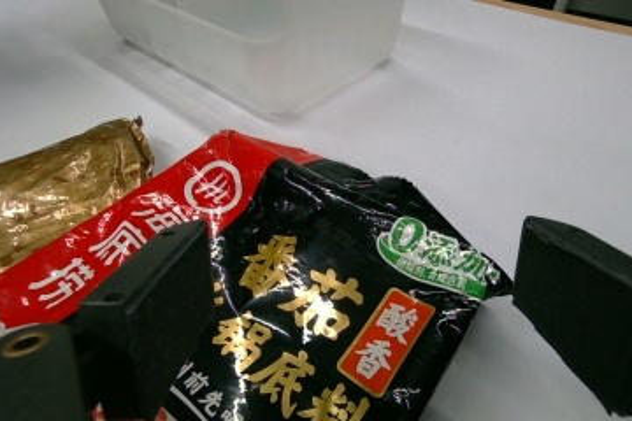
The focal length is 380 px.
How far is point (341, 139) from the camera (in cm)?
22.9
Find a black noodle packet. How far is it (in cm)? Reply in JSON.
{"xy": [353, 283], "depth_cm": 12.8}
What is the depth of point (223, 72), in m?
0.233
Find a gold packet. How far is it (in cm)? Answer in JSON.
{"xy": [28, 197], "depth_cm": 16.4}
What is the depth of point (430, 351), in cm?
11.2
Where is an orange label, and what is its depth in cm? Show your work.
Pixel: (369, 363)
Opposite edges: (357, 383), (411, 297)
Apparent size = √((411 − 357)² + (383 − 297)²) = 102 px
Real size ≈ 3.1 cm
Distance from the camera = focal length × real size / apparent size = 380 × 3.1 / 102 = 11.5 cm
